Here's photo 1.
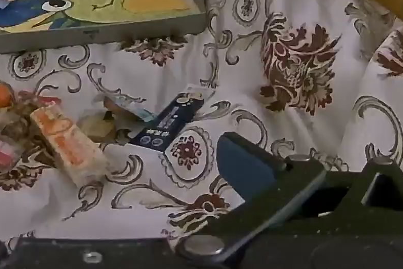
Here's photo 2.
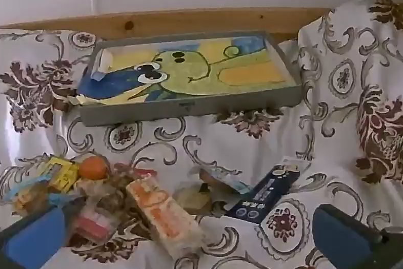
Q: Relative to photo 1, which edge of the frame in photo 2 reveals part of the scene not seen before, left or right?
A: left
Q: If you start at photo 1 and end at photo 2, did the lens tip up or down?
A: up
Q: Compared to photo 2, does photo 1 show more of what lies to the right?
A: yes
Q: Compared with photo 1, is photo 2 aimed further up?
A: yes
